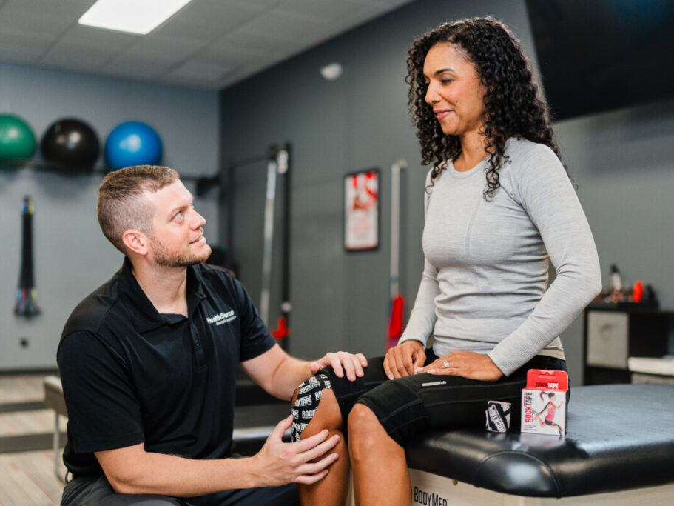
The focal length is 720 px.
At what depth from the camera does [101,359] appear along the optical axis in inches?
51.8

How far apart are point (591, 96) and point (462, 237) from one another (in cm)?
221

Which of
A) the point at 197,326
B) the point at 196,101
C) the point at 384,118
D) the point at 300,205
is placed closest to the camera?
the point at 197,326

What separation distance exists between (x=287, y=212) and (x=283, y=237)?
0.20m

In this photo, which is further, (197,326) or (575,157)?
(575,157)

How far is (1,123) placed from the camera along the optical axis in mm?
5492

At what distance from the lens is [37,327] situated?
5963 mm

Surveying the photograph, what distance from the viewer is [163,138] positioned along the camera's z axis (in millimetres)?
6575

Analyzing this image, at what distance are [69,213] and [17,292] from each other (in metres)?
0.77

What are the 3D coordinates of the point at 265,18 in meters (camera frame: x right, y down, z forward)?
(-0.47, -1.55, 4.75)

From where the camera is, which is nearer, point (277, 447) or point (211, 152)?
point (277, 447)

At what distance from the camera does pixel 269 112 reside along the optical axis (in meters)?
6.00

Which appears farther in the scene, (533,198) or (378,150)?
(378,150)

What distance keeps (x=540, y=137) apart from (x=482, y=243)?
0.85 ft

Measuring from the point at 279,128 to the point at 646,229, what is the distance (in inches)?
132

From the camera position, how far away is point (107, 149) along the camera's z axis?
19.5 ft

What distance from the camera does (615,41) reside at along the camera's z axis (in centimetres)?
308

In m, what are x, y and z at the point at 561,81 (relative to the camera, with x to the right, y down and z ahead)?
(1.06, -0.81, 3.37)

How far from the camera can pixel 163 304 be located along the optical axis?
1474mm

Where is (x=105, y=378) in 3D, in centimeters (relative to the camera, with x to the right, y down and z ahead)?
(-42, 23, 131)

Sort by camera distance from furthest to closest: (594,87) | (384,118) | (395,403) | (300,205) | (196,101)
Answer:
(196,101) > (300,205) > (384,118) > (594,87) > (395,403)

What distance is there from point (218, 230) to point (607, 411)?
5.68 m

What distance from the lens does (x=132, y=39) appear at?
530 cm
